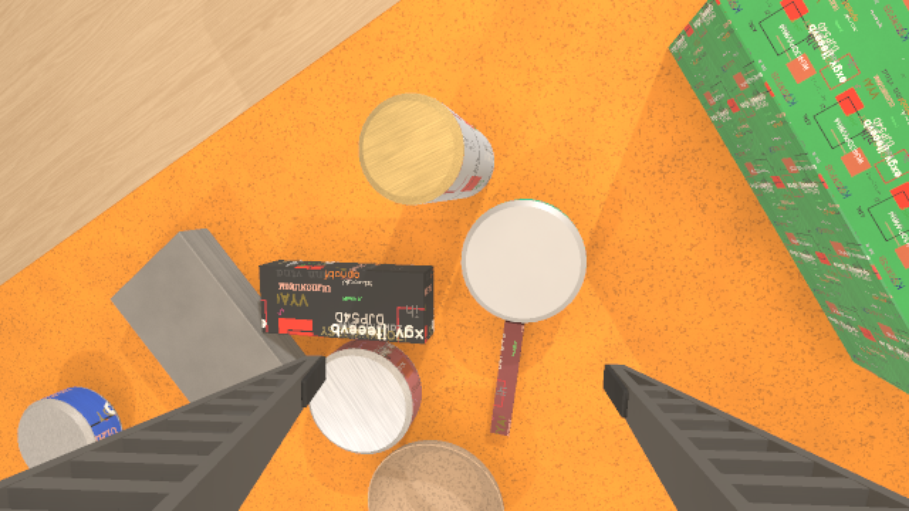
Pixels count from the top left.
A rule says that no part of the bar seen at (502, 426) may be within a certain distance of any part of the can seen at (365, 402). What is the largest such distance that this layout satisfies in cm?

5.8

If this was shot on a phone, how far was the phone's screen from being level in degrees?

14

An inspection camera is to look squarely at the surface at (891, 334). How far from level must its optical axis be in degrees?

0

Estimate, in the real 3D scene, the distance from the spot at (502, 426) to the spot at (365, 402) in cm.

10.6

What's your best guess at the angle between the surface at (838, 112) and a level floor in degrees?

0

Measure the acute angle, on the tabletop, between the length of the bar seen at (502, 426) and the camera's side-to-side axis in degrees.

84

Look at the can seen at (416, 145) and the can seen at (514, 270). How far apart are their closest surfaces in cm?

1.6

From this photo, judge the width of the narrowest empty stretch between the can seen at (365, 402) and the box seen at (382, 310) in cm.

0.7

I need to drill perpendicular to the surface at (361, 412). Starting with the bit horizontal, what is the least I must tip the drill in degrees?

90

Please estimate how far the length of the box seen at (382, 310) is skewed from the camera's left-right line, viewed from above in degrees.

0

